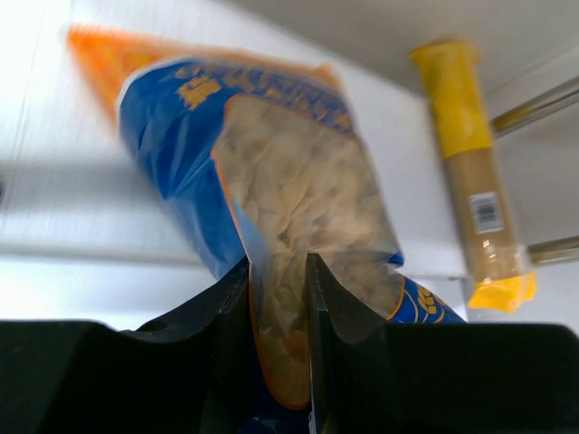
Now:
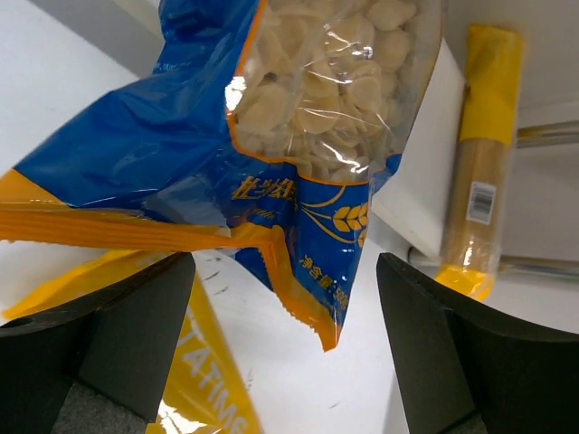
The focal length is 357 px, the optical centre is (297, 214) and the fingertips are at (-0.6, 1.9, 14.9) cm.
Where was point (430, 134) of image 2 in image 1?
[409, 173]
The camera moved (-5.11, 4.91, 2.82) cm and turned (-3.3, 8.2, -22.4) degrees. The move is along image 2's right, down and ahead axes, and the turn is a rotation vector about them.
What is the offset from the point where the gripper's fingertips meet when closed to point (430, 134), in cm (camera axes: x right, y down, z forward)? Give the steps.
Match in image 1: (409, 173)
Lens distortion: small
Without the rotation = (409, 173) rotated by (3.3, -8.2, 22.4) degrees = (367, 189)
Shift in x = 367 - 430 = -63 px
Pixels from centre = 367 - 297 = 70 px
Depth = (focal length * move right - pixels from centre * move ahead) / shift = (357 * (-5.11) - 70 * 2.82) / (-63) = (-1824.27 - 197.4) / (-63) = -2021.67 / (-63) = 32.1 cm
Right of the camera = (x - centre x) * depth / focal length = (430 - 297) * 32.1 / 357 = 12.0 cm
Down from the camera = (y - centre y) * depth / focal length = (134 - 214) * 32.1 / 357 = -7.2 cm
From the fingertips = (right, down, depth) - fingertips = (12.0, -7.2, 32.1) - (-0.6, 1.9, 14.9) = (12.6, -9.1, 17.2) cm
If I closed now, would that point be between the fingertips? no
